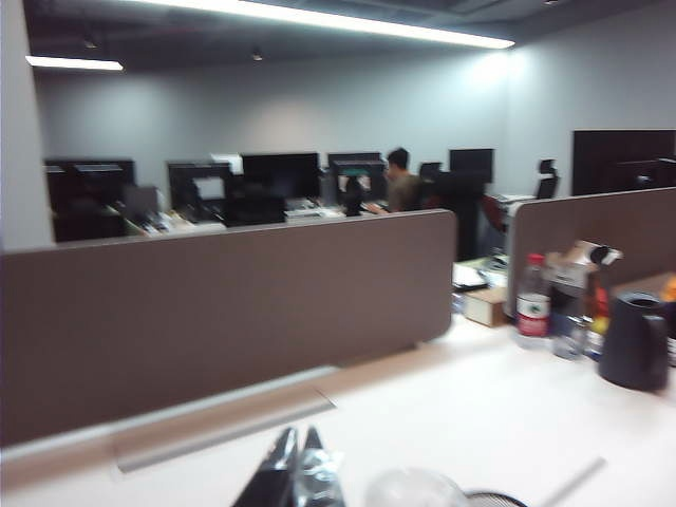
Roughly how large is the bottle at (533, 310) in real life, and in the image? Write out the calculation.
True span ≈ 22.8 cm
Edges: (533, 254), (533, 346)
Span in the image = 346 - 254 = 92 px
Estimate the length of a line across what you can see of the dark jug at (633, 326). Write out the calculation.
True span ≈ 19.6 cm
Edges: (633, 292), (633, 389)
Span in the image = 389 - 292 = 97 px
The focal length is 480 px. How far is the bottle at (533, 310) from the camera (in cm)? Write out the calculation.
Distance = focal length · true span / span in the image = 480 · 22.8 / 92 = 119.0 cm
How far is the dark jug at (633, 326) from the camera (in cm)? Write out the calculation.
Distance = focal length · true span / span in the image = 480 · 19.6 / 97 = 97.0 cm
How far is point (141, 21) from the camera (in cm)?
514.6
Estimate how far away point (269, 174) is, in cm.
439.4
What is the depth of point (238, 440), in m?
0.816
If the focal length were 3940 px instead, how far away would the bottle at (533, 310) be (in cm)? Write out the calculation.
Distance = focal length · true span / span in the image = 3940 · 22.8 / 92 = 976.4 cm
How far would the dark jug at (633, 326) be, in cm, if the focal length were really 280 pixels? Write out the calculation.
Distance = focal length · true span / span in the image = 280 · 19.6 / 97 = 56.6 cm
